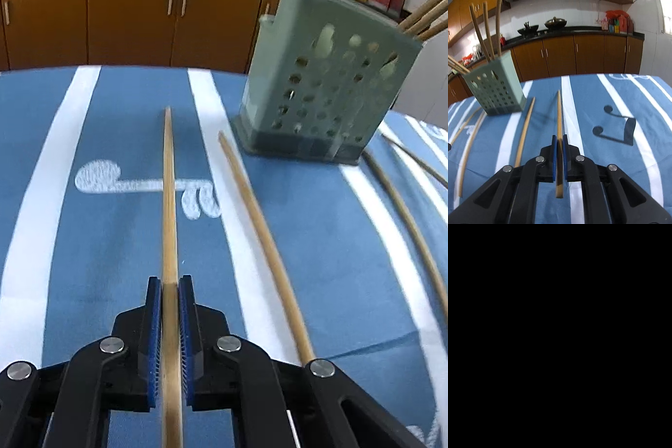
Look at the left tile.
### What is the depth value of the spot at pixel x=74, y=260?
151 mm.

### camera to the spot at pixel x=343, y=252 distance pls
About 205 mm.

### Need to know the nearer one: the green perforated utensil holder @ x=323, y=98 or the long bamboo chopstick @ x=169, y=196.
The nearer one is the long bamboo chopstick.

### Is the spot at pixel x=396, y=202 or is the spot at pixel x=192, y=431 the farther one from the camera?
The more distant is the spot at pixel x=396, y=202.

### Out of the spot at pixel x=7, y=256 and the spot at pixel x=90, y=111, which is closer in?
The spot at pixel x=7, y=256 is closer.

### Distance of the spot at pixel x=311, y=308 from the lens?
170 mm or so.

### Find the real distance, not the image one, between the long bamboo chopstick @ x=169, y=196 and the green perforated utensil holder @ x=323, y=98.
It comes to 148 mm.

